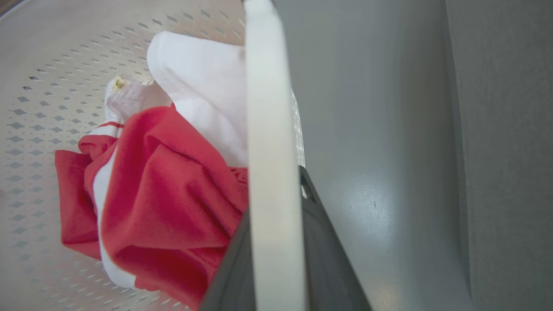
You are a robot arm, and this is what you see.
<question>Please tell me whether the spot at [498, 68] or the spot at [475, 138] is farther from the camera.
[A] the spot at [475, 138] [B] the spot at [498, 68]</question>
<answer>A</answer>
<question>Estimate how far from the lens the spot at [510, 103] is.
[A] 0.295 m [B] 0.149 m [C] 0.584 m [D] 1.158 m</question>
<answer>B</answer>
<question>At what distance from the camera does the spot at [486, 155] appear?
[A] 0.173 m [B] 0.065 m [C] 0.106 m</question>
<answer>A</answer>
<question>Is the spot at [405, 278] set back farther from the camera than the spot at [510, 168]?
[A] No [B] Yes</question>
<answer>B</answer>
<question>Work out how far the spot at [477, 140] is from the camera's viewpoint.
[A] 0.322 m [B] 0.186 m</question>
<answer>B</answer>
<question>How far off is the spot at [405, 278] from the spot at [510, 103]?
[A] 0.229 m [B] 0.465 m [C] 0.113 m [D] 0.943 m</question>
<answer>A</answer>
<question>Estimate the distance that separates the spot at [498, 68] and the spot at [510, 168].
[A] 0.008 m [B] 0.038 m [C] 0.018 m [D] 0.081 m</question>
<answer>D</answer>
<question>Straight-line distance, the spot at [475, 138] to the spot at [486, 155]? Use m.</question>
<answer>0.023 m</answer>
